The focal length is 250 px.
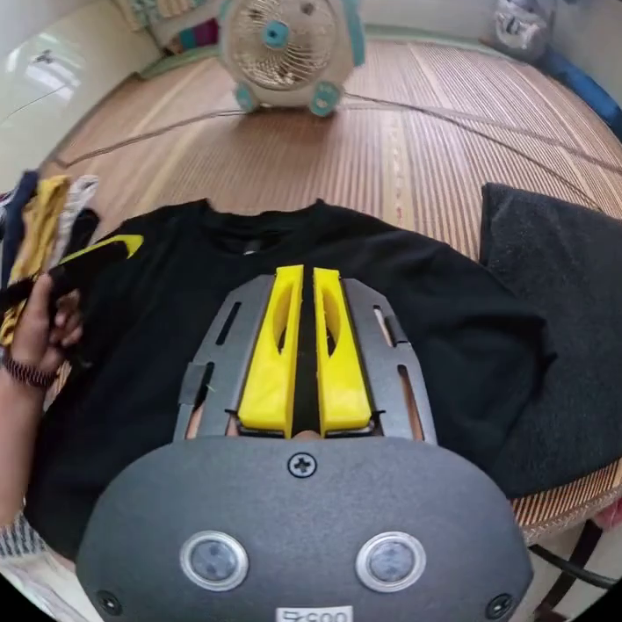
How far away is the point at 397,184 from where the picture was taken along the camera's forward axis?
0.337 meters

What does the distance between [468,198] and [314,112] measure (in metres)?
0.353

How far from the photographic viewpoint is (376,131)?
0.383 m

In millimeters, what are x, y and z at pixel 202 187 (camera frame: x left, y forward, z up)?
(204, 391, 224)

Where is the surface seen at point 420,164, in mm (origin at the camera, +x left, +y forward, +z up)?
(-187, 341, 241)

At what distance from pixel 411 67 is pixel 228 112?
23.10 inches

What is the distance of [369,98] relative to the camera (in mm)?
423

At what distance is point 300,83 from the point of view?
360 millimetres

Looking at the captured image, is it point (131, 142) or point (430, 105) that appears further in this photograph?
point (131, 142)

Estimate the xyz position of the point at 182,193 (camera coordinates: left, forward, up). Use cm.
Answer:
(24.8, 39.4, 21.6)

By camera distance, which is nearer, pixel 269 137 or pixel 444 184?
pixel 444 184

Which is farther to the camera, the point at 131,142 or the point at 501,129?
the point at 131,142

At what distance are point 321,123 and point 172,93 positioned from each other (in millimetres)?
754

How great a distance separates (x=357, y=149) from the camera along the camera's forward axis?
0.371 meters

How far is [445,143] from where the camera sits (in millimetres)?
347

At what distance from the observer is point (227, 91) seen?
52.3cm

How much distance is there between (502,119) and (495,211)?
43.3cm

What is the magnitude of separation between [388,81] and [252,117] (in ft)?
1.262

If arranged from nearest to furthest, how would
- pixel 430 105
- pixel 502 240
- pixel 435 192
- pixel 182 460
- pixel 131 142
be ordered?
pixel 182 460, pixel 502 240, pixel 435 192, pixel 430 105, pixel 131 142

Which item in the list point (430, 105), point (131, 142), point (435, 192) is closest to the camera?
point (435, 192)

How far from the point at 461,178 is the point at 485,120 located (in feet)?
0.858

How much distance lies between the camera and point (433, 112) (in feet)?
1.253

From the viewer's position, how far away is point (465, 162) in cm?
32.8
